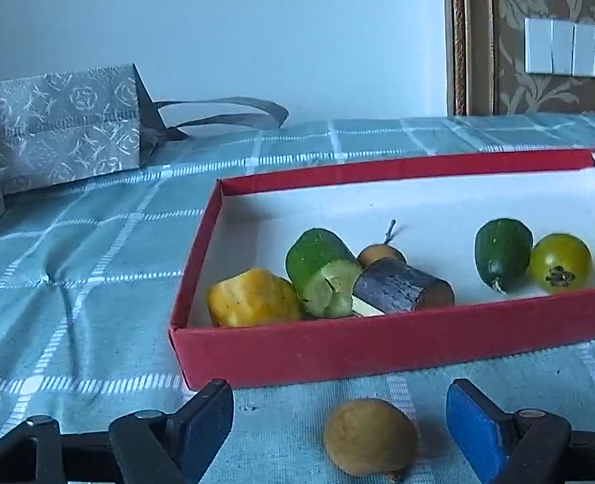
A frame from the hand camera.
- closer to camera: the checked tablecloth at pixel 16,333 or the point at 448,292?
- The point at 448,292
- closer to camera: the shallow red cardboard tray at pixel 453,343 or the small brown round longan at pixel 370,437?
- The small brown round longan
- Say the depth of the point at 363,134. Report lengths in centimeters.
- About 57.7 centimeters
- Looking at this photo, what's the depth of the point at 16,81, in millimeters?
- About 476 millimeters
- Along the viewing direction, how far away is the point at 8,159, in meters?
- About 0.493 meters
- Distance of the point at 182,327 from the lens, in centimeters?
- About 20.8 centimeters
